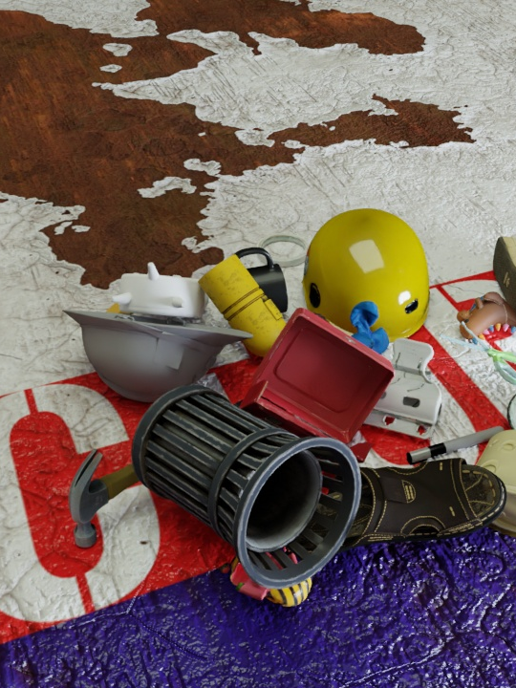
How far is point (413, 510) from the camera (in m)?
0.97
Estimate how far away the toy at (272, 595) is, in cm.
97.7
